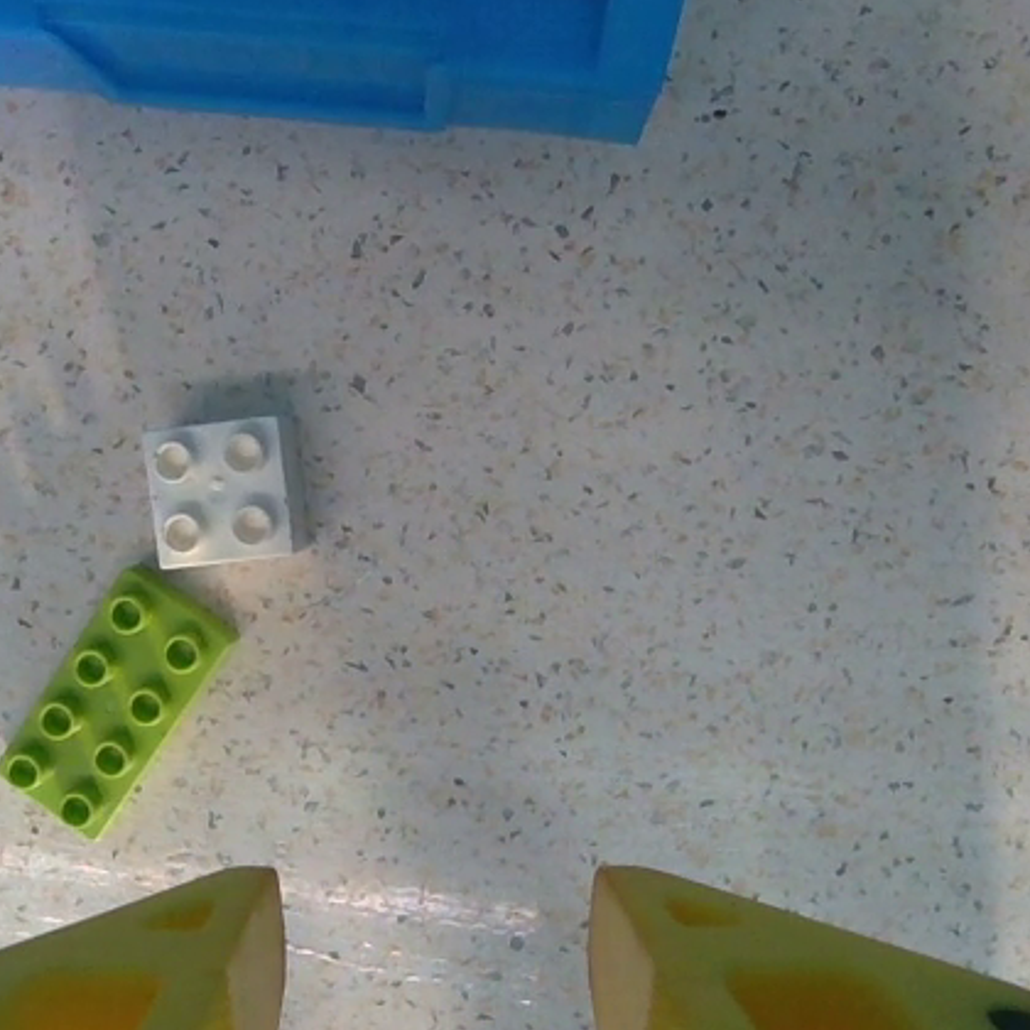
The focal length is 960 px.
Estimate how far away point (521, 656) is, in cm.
23.3
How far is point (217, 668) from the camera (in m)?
0.240
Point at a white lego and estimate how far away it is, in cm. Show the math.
Pixel: (221, 491)
Edge pixels: (149, 501), (288, 483)
Span in pixels = √((288 - 149)² + (501 - 483)²) = 140 px
Physical span ≈ 3.2 cm
Depth = focal length × physical span / span in pixels = 960 × 3.2 / 140 = 21.9 cm
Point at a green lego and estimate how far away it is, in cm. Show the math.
Pixel: (116, 700)
Edge pixels: (42, 804), (188, 592)
Span in pixels = √((188 - 42)² + (804 - 592)²) = 257 px
Physical span ≈ 6.5 cm
Depth = focal length × physical span / span in pixels = 960 × 6.5 / 257 = 24.3 cm
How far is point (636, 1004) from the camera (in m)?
0.075
